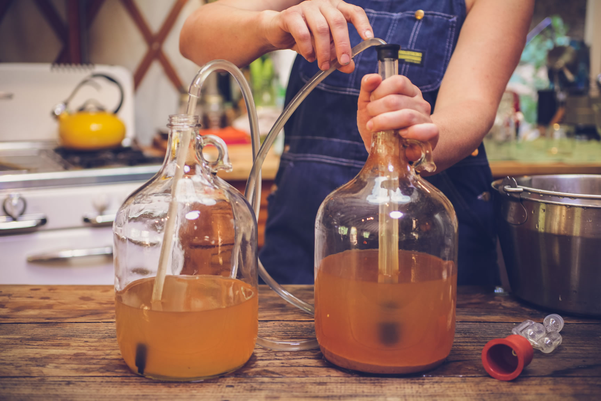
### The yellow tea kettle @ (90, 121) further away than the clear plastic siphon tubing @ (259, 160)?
Yes

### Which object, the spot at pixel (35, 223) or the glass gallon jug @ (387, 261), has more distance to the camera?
My answer is the spot at pixel (35, 223).

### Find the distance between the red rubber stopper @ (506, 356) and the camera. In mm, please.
About 919 mm from the camera.

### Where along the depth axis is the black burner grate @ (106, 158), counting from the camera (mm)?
Roughly 2254 mm from the viewpoint.

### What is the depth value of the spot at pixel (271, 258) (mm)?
It's about 1505 mm away.

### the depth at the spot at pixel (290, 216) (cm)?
Its depth is about 148.4 cm.

